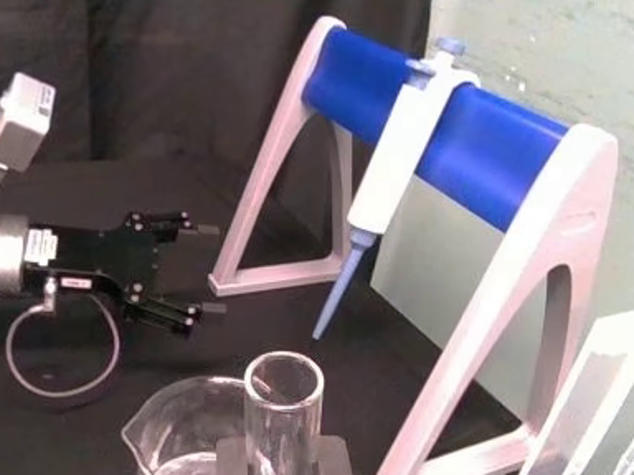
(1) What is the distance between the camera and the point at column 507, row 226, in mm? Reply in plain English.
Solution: In camera coordinates, the point at column 507, row 226 has a depth of 404 millimeters.
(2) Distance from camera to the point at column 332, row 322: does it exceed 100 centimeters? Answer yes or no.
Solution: No.
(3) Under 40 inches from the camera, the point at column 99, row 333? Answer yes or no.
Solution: Yes.
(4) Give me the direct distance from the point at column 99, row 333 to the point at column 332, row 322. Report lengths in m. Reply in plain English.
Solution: The point at column 332, row 322 lies at a distance from the point at column 99, row 333 of about 0.225 meters.
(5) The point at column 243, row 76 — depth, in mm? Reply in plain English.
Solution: The point at column 243, row 76 is at a depth of 928 millimeters.
